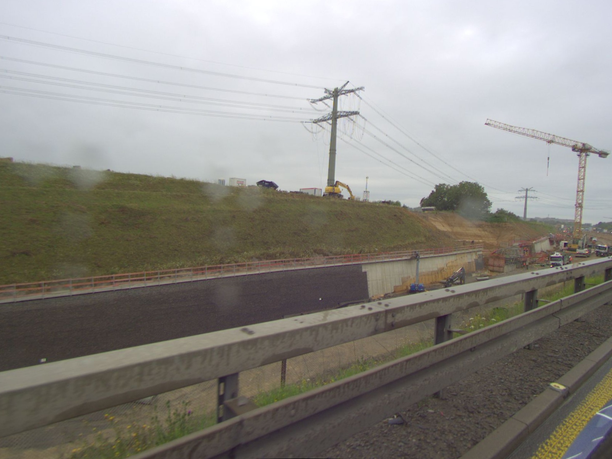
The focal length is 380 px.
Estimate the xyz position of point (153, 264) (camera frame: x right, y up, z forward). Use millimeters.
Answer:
(-16798, -3702, 41902)

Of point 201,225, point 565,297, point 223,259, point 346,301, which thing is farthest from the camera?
point 346,301

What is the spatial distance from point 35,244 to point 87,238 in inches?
187

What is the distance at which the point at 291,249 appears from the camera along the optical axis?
2157 inches

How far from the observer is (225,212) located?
5608 cm

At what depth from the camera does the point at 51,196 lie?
44820 mm

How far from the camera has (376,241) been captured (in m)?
69.4

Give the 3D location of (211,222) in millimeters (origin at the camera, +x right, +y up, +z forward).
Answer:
(-13086, 888, 52597)

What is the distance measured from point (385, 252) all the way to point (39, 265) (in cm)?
5032

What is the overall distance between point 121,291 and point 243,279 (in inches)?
522

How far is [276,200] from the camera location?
66.0 metres

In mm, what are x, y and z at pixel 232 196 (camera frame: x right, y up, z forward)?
(-11849, 5116, 61256)

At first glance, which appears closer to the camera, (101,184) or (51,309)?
(51,309)

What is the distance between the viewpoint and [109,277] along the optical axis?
38.0 meters

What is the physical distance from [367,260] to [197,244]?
1020 inches

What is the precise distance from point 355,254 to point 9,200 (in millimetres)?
45697

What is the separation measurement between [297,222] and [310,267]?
1300cm

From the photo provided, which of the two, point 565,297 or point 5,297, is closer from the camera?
point 565,297

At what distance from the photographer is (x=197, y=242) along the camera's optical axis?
47962mm

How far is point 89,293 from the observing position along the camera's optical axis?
34625 millimetres

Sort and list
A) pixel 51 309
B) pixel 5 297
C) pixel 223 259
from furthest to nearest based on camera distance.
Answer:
1. pixel 223 259
2. pixel 51 309
3. pixel 5 297

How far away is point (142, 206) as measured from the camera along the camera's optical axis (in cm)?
4946

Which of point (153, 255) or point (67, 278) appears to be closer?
point (67, 278)
